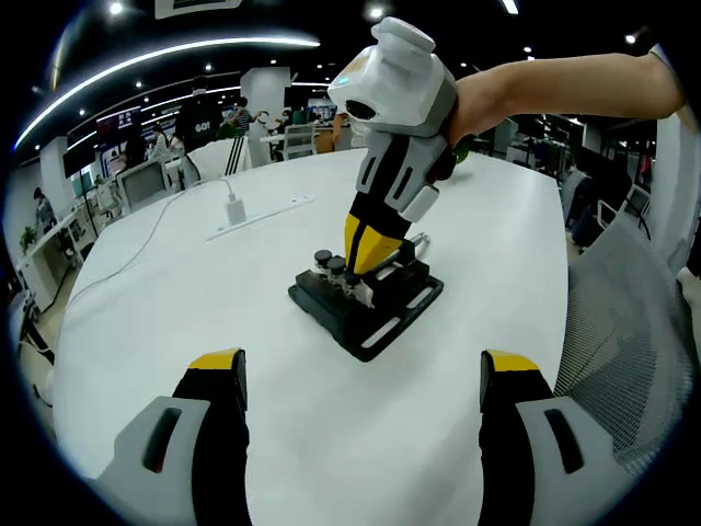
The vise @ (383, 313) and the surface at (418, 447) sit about 14.4 cm from each other.
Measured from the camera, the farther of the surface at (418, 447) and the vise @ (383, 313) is the vise @ (383, 313).
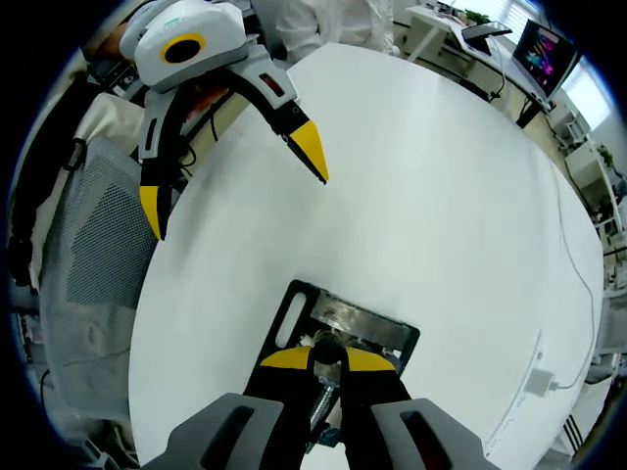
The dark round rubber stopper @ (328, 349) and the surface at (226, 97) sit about 177.2 cm from each other.
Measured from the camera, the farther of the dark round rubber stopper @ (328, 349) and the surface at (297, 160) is the surface at (297, 160).
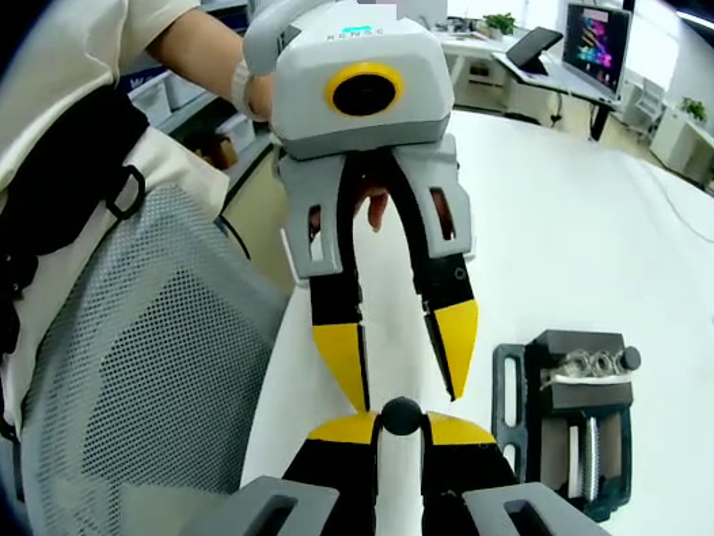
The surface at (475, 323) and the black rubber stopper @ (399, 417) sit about 5.5 cm from each other.
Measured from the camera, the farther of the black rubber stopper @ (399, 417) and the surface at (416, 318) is the surface at (416, 318).
